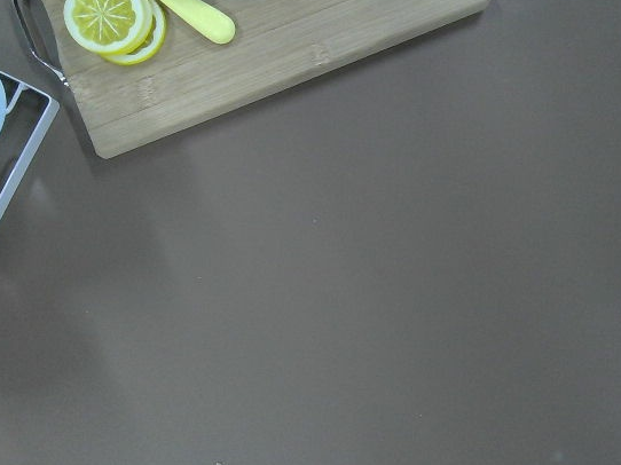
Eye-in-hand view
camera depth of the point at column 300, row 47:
41.3 cm.
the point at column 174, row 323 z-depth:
40.9 cm.
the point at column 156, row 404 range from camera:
40.4 cm.
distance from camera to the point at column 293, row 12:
41.5 cm.
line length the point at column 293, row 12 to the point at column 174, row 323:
25.6 cm.
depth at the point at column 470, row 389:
41.1 cm.
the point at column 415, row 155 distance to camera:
42.5 cm.
